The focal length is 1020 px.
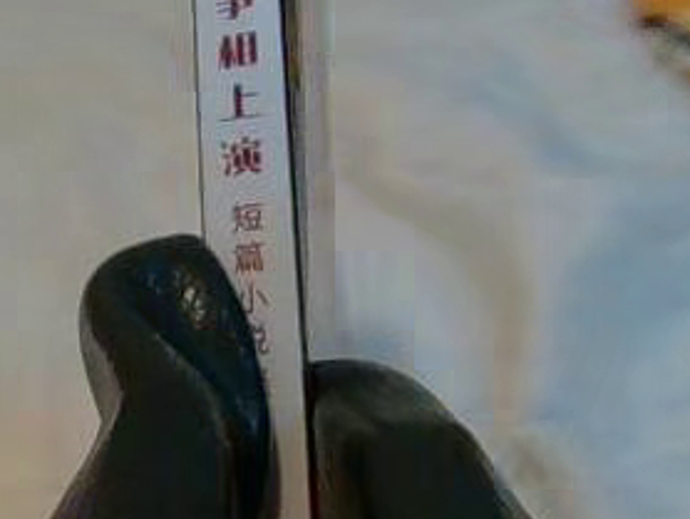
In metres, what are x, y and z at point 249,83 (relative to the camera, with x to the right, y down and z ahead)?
(-0.009, -0.017, 0.099)

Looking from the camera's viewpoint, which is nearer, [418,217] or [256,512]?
[256,512]

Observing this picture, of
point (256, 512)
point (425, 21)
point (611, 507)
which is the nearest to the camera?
point (256, 512)

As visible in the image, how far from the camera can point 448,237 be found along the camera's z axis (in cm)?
38.5

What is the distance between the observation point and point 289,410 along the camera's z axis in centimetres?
8.9

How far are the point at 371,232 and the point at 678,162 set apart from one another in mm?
124

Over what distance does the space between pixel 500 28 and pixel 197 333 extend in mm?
474

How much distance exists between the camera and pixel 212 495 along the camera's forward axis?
0.069 m

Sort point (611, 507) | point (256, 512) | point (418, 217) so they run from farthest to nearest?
point (418, 217), point (611, 507), point (256, 512)

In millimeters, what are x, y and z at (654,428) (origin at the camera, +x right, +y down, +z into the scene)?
(88, 49, 308)

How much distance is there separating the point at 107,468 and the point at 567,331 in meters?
0.281

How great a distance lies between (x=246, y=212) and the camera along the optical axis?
0.317ft

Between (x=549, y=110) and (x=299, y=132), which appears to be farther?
(x=549, y=110)

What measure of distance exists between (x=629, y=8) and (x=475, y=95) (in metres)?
0.116

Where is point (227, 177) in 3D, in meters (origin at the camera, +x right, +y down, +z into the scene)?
(-0.012, -0.008, 0.098)

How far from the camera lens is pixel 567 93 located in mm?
474

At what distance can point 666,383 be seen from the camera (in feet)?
1.057

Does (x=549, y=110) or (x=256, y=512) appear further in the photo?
(x=549, y=110)

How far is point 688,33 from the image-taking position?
0.491 m

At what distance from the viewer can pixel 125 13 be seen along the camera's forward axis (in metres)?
0.606

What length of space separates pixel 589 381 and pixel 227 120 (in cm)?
24.4

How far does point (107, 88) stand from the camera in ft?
1.721
